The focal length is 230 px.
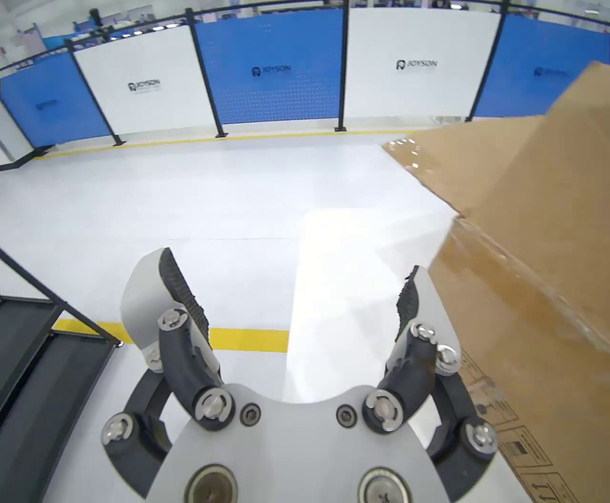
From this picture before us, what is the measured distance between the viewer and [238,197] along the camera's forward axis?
178.5 centimetres

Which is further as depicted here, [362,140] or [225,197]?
[362,140]

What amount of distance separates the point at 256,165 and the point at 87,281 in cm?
158.5

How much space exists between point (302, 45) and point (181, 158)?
1.65 m

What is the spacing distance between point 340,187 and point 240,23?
6.119ft

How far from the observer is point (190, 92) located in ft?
8.05

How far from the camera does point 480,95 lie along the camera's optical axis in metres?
2.33

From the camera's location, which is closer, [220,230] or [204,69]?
[220,230]

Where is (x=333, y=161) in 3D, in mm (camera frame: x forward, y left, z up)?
(2112, -349, 897)

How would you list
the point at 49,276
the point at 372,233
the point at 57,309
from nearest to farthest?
1. the point at 372,233
2. the point at 57,309
3. the point at 49,276

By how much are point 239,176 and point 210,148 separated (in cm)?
80.8

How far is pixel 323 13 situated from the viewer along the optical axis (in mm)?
1930

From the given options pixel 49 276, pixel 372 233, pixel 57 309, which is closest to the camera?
pixel 372 233

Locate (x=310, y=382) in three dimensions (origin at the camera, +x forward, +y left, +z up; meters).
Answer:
(0.246, -0.015, -0.136)

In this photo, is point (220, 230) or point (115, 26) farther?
point (115, 26)

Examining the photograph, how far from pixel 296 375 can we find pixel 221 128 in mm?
3136

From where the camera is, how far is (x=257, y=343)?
39.02 inches

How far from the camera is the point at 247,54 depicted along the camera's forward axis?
2177 mm

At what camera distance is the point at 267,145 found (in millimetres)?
2478

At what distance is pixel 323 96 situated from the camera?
2452mm

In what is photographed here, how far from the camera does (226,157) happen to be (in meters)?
2.31

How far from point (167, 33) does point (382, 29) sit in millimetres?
2078

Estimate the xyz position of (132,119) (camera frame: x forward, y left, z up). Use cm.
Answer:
(267.6, 202.3, 169.7)
